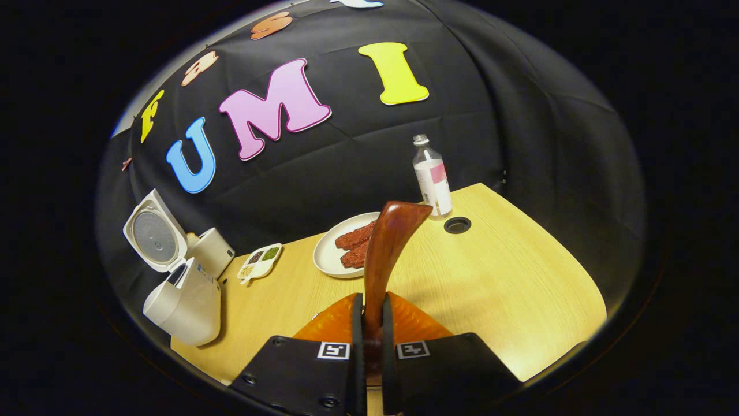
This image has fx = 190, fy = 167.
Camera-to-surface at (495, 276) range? 21.0 cm.
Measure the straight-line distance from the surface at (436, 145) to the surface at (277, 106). ~54.1 cm
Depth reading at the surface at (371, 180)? Its depth is about 58.9 cm.
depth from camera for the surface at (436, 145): Roughly 55.0 cm.
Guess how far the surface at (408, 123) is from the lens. Maybe 51.2 cm.
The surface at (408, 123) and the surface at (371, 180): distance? Somewhere around 24.2 cm.
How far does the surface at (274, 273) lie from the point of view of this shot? Maybe 41.4 cm.
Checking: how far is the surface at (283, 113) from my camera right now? Approximately 45.6 cm.
